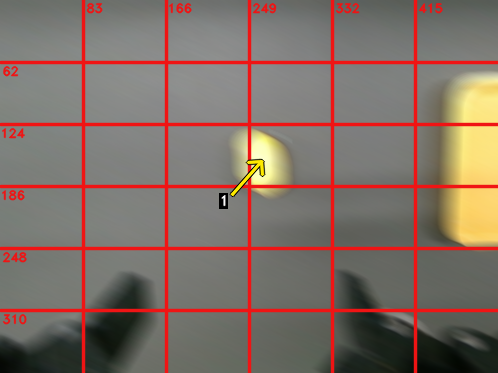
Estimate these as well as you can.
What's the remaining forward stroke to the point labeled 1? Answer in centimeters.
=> 33.4 centimetres
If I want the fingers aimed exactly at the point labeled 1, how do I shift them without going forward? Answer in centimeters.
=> 0.3 centimetres to the right and 4.4 centimetres up
